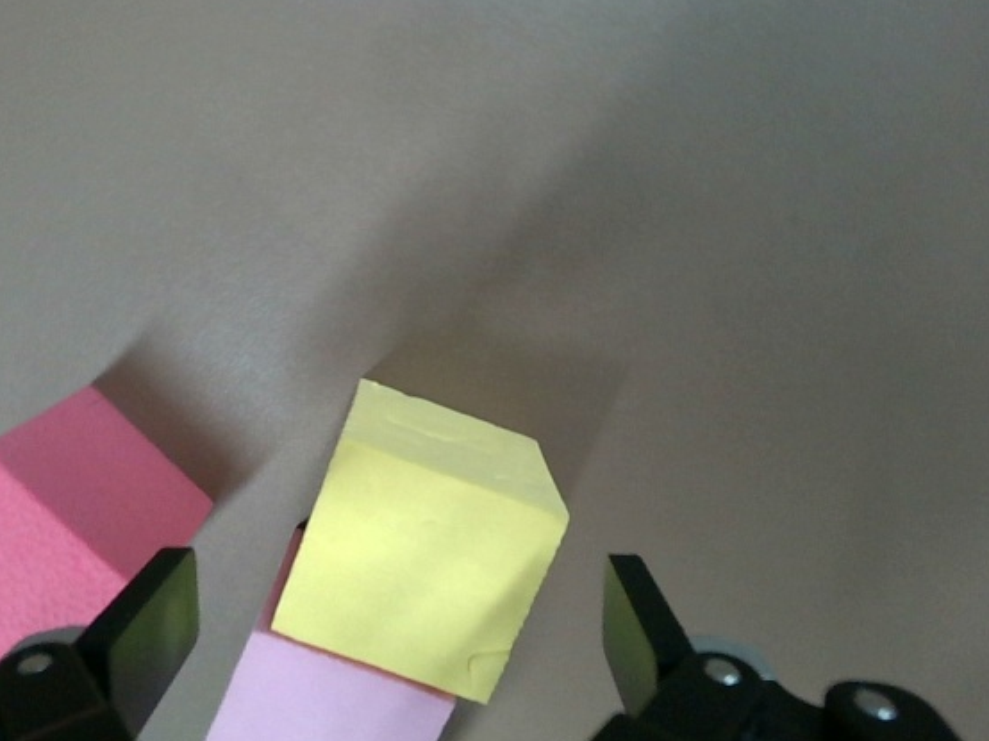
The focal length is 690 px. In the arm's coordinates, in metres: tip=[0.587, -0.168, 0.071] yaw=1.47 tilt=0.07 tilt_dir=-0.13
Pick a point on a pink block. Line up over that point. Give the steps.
Pink block: at (293, 697)
Going straight down, the gripper lands at: (405, 555)
Gap right in the image: about -0.032 m
Gap up in the image: about -0.042 m
Image right, in the arm's axes = (cos(yaw), sin(yaw)) = (cos(1.47), sin(1.47)) = (0.101, 0.995)
Image up, in the arm's axes = (-sin(yaw), cos(yaw)) = (-0.995, 0.101)
Move = gap right * image right + gap up * image up = -0.032 * (0.101, 0.995) + (-0.042) * (-0.995, 0.101) = (0.039, -0.036) m
Goal = tip + move = (0.587, -0.168) + (0.039, -0.036) = (0.626, -0.204) m
Length of the move = sqrt(0.039^2 + (-0.036)^2) = 0.053 m
Lined up before moving (within 0.02 m)? 0.053 >= 0.02, so no
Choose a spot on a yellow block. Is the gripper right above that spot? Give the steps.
Yellow block: at (436, 525)
Going straight down, the gripper lands at: (405, 555)
Gap right in the image: about 0.008 m
Gap up in the image: about 0.008 m
Image right, in the arm's axes = (cos(yaw), sin(yaw)) = (cos(1.47), sin(1.47)) = (0.101, 0.995)
Image up, in the arm's axes = (-sin(yaw), cos(yaw)) = (-0.995, 0.101)
Move = gap right * image right + gap up * image up = 0.008 * (0.101, 0.995) + 0.008 * (-0.995, 0.101) = (-0.007, 0.009) m
Goal = tip + move = (0.587, -0.168) + (-0.007, 0.009) = (0.580, -0.159) m
Length of the move = sqrt((-0.007)^2 + 0.009^2) = 0.011 m
Lined up (within 0.02 m)? 0.011 < 0.02, so yes
